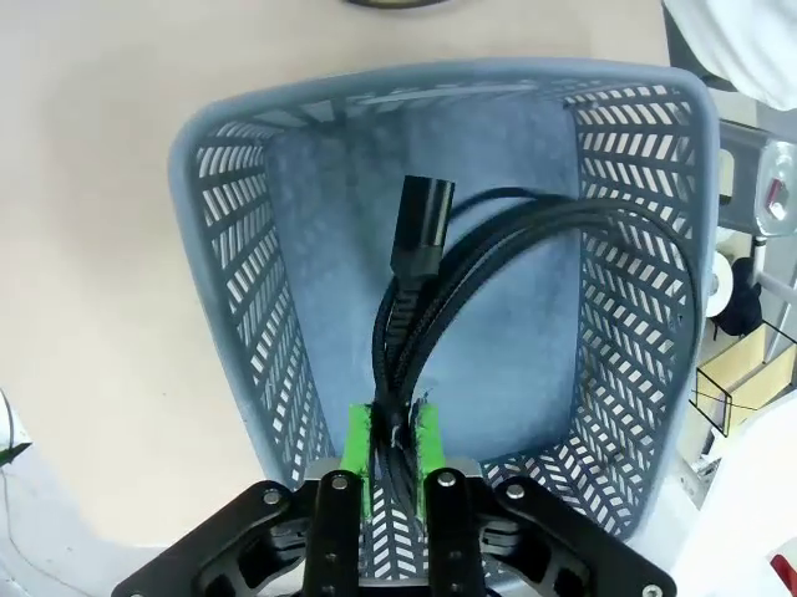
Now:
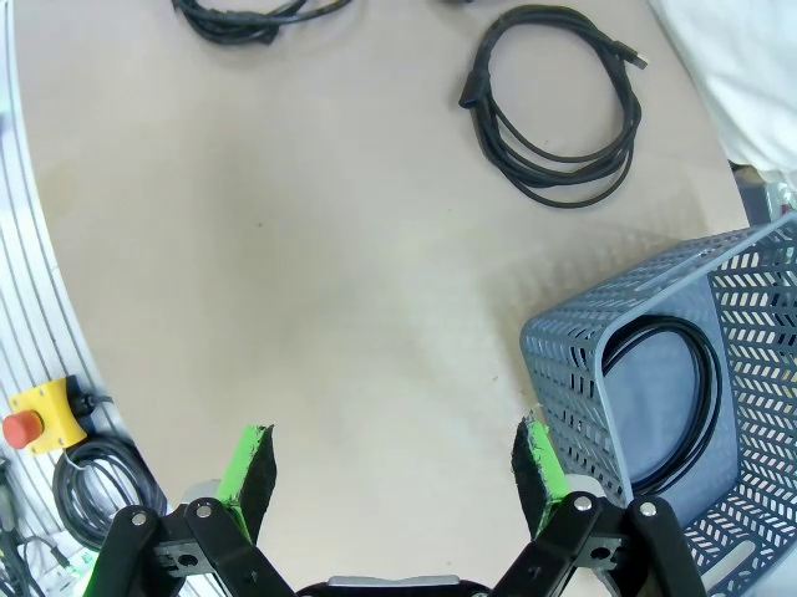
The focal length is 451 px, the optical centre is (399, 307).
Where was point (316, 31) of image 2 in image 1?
out of view
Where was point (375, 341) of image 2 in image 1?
[109, 124]
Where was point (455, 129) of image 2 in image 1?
out of view
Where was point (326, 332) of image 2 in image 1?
[71, 110]
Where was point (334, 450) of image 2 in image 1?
[62, 236]
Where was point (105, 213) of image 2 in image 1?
out of view
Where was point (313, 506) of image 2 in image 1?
[44, 292]
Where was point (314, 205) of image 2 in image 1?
out of view
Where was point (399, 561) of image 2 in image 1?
[116, 374]
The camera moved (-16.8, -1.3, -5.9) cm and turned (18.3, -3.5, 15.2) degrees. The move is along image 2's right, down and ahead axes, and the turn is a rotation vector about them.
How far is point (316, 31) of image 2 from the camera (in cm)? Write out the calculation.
Match in image 1: out of view, so can't triangulate
Depth ≈ 29.9 cm
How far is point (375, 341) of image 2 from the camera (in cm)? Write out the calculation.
Match in image 1: (109, 124)
Lens distortion: too large to triangulate
Depth ≈ 31.8 cm
